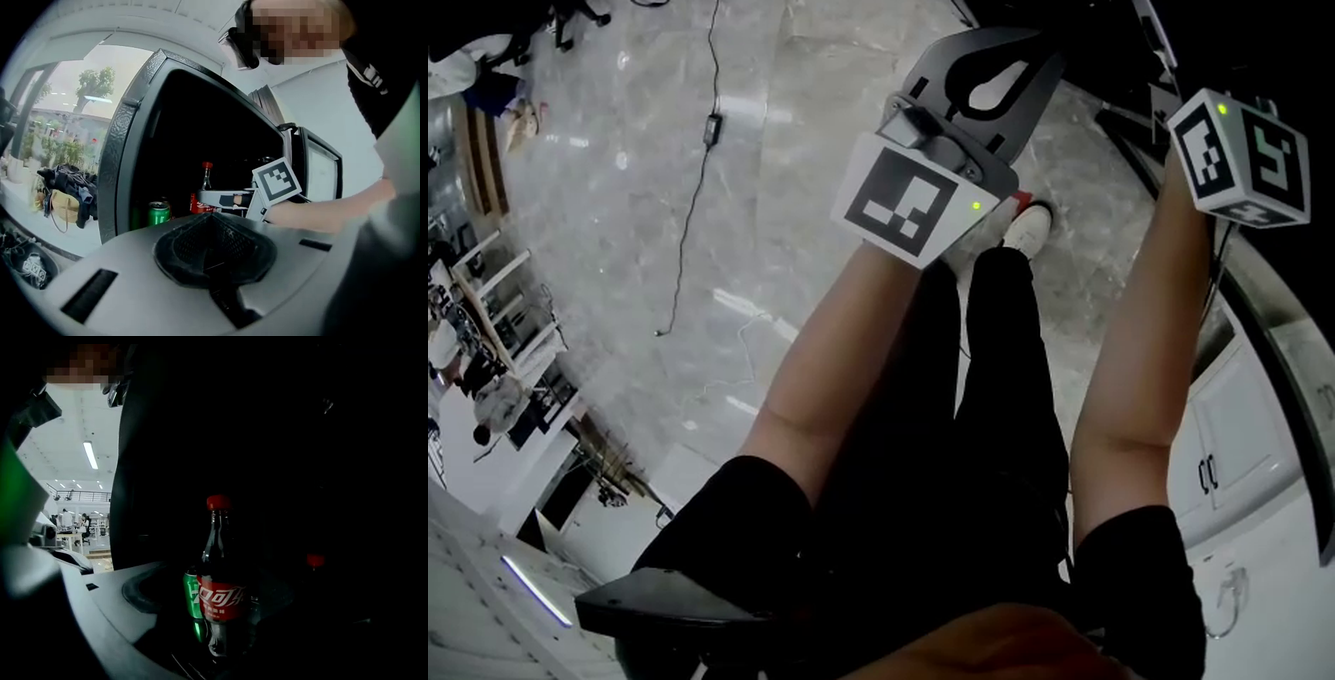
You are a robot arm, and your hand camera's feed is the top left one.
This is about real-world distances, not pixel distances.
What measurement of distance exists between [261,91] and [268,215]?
1040 millimetres

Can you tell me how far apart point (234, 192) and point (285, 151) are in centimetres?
19.2

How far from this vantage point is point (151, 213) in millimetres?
184

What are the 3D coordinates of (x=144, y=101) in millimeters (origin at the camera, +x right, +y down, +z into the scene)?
(-67, -68, 79)

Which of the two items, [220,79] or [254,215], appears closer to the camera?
[220,79]

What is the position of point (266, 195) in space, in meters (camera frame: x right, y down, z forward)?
(0.097, 0.049, 0.155)

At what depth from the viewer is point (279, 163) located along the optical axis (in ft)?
0.54

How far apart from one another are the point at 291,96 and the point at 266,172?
1929mm

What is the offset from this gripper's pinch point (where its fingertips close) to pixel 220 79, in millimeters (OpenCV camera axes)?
(8, -194, 18)

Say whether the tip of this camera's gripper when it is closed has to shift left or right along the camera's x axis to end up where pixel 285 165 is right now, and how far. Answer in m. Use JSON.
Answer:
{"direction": "right", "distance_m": 0.132}

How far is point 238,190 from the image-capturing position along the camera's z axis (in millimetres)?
191

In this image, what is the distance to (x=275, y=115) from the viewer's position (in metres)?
0.60

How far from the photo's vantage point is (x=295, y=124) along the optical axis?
21.1 centimetres

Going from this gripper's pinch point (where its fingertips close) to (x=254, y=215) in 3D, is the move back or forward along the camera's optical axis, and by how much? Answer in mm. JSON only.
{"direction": "forward", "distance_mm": 52}

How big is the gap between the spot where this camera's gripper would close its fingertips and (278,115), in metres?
0.79

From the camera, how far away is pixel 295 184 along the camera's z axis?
0.14m

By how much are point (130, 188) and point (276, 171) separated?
0.21 metres

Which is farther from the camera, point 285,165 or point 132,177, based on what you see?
point 285,165

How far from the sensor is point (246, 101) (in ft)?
0.52

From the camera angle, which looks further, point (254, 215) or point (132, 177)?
point (254, 215)

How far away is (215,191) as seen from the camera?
0.20 m

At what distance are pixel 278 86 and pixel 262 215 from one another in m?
2.27

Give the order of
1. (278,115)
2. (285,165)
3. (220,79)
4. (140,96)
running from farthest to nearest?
(278,115), (285,165), (220,79), (140,96)

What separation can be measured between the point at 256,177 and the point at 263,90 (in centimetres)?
98.1

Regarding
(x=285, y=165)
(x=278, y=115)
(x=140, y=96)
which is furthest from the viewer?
(x=278, y=115)

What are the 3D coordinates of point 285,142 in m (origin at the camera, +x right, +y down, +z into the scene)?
(0.218, -0.070, 0.243)

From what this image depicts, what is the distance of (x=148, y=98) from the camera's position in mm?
81
